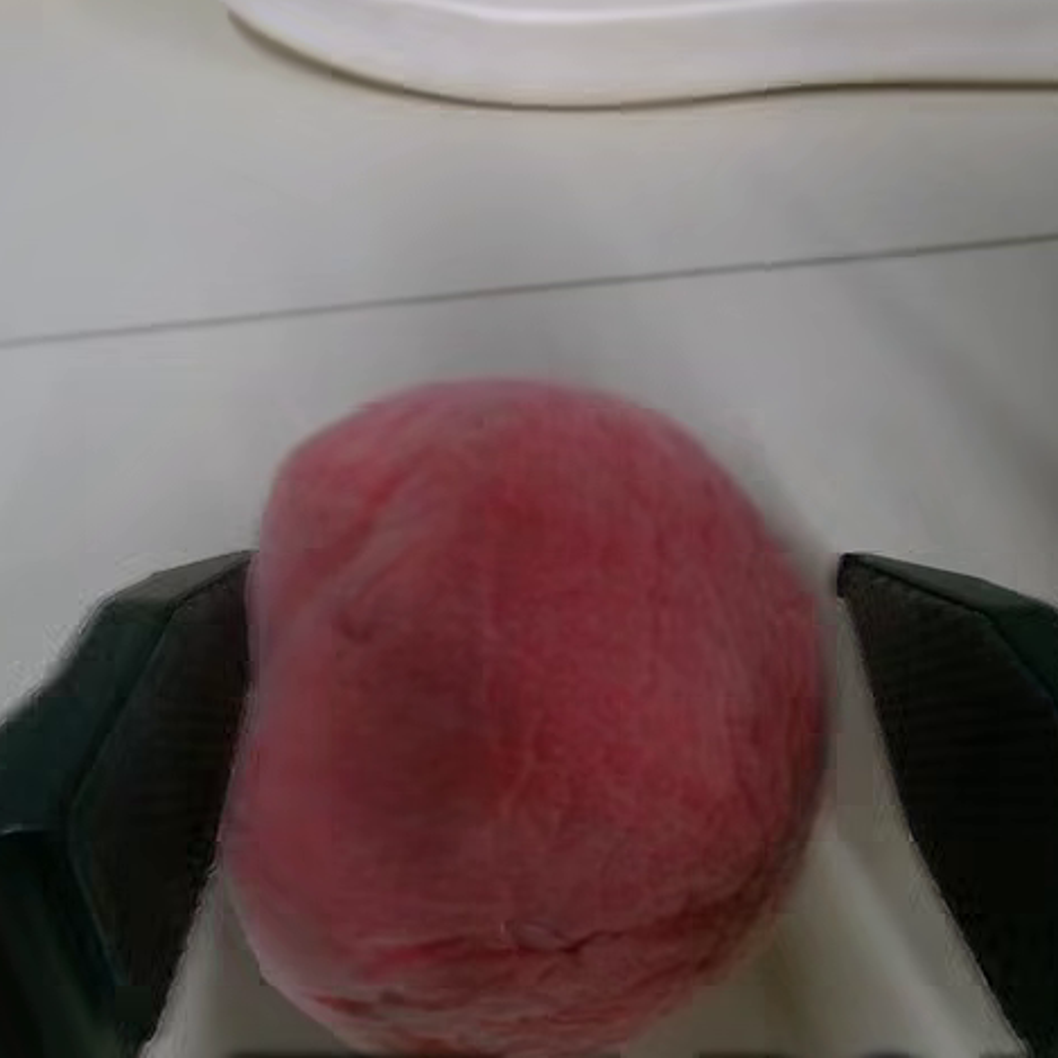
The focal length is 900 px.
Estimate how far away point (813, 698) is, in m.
0.09
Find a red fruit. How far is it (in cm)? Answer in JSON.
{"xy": [524, 788], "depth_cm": 6.9}
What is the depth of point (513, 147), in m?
0.20
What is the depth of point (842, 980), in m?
0.09
